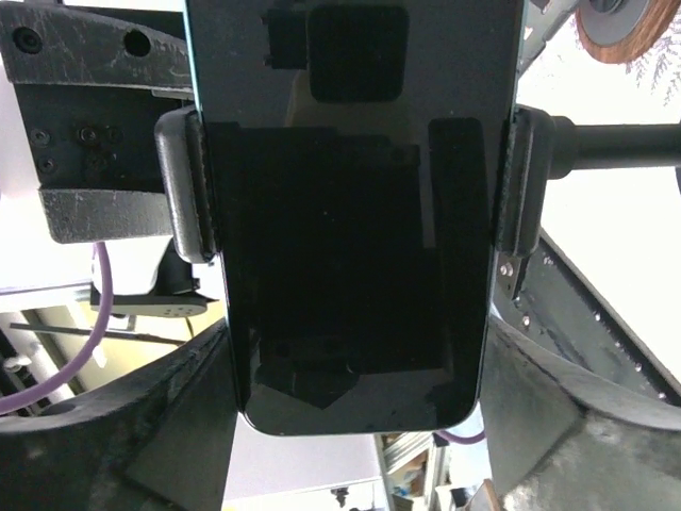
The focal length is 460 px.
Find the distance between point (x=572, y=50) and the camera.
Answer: 13.1 inches
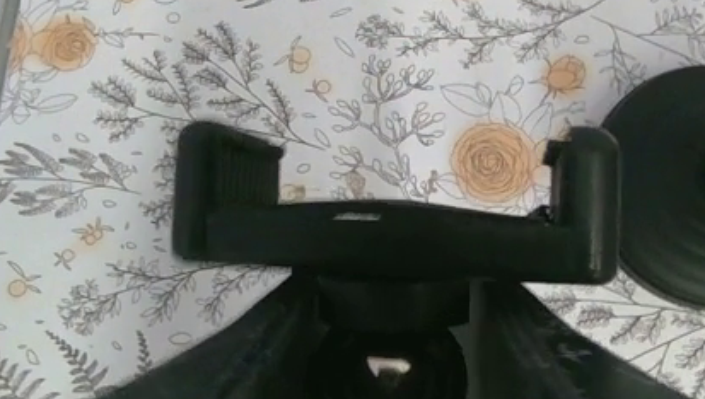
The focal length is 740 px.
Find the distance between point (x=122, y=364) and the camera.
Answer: 13.4 inches
